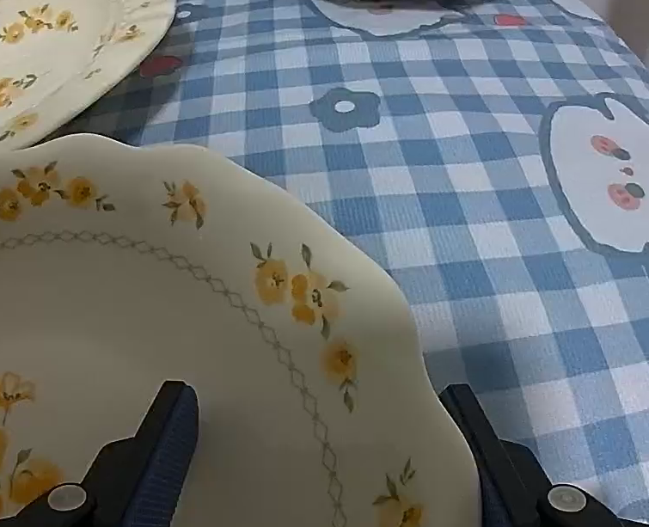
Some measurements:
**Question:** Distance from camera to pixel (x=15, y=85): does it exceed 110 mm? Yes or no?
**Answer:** Yes.

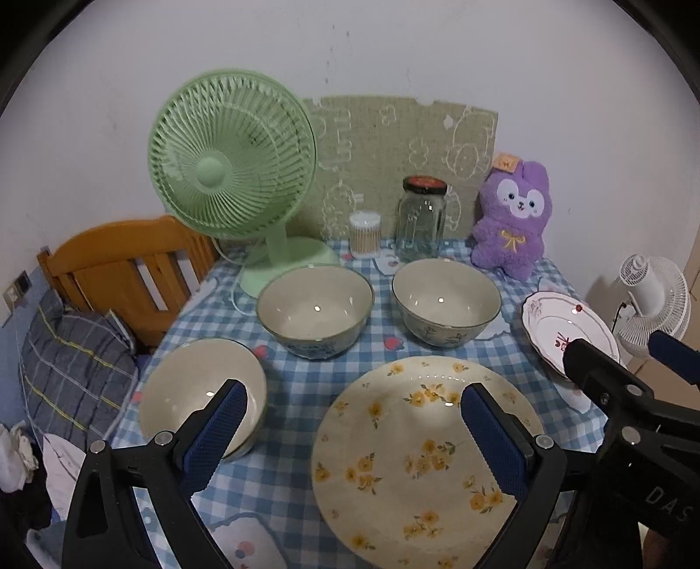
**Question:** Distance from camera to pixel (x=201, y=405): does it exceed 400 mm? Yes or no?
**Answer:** No.

